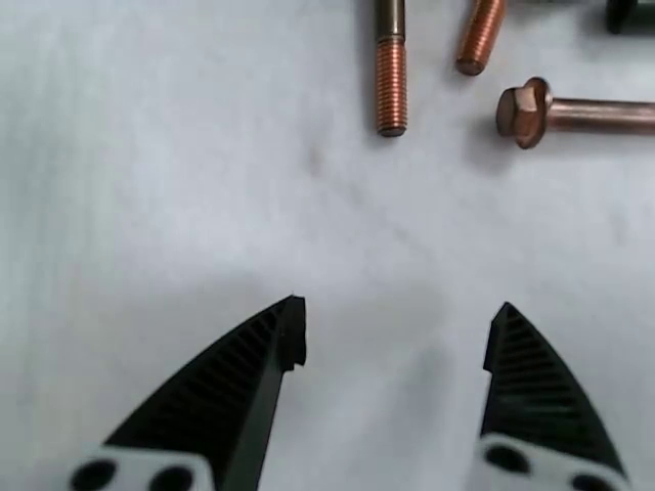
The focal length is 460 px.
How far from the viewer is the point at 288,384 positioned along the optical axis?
0.14 metres

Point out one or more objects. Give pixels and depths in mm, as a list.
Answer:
- hex-headed bolt (578, 112): 136 mm

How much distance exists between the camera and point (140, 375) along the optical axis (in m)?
0.14

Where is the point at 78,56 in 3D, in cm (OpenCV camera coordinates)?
(-8.5, -6.5, 15.8)

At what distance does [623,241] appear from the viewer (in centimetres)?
13.6

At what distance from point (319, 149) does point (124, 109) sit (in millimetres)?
67

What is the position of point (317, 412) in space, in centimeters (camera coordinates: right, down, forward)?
(-0.3, 4.7, 13.3)

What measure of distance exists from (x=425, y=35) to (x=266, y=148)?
0.207 ft

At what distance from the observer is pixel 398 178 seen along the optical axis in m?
0.14

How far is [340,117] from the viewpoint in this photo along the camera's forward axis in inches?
5.83

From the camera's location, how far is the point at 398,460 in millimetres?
129

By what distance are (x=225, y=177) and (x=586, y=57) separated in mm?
119

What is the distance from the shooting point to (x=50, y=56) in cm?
15.9

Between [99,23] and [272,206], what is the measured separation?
0.09m

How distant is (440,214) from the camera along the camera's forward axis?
140 millimetres
